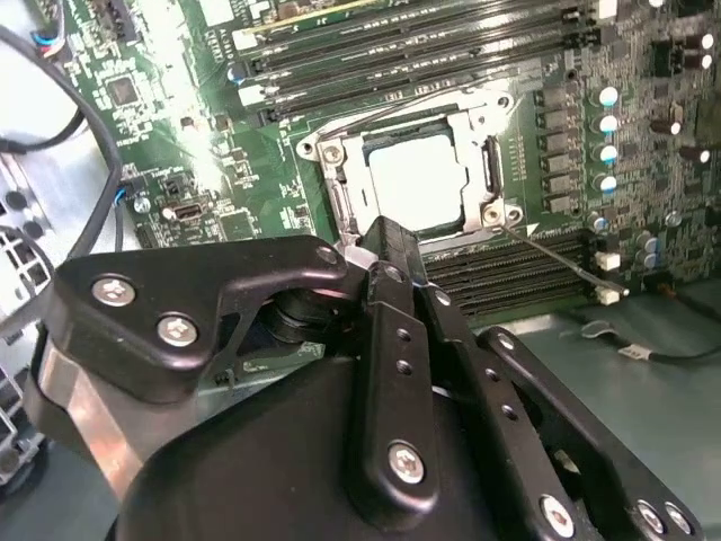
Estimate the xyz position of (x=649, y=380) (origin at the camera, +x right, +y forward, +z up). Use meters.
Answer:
(0.132, 0.201, -0.051)

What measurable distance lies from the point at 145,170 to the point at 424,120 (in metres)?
0.137

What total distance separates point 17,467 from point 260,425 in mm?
219

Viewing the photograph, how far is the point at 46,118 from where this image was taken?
219 millimetres

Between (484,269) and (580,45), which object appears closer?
(580,45)

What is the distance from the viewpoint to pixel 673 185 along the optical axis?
0.226 m

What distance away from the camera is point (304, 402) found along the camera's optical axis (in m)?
0.074

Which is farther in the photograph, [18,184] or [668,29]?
[18,184]

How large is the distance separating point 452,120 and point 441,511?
0.578ft

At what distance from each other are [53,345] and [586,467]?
10.1 centimetres

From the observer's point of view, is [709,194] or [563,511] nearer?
[563,511]

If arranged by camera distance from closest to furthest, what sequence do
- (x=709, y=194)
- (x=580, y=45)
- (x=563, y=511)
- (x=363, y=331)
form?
(x=563, y=511) → (x=363, y=331) → (x=580, y=45) → (x=709, y=194)

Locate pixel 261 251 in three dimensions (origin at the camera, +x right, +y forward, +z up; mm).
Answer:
(-22, 100, 4)

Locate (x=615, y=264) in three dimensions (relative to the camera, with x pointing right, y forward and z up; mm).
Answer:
(130, 224, 2)

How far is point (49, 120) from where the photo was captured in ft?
0.719

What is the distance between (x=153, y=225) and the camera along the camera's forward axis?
0.756ft

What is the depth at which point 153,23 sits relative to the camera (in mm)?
193

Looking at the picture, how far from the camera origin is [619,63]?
0.203 meters

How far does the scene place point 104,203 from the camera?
0.627 feet

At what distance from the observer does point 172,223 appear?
9.06 inches

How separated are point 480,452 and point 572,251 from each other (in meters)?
0.190

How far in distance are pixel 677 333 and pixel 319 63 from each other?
21.5 centimetres

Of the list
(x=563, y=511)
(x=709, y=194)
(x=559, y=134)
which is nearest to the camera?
(x=563, y=511)
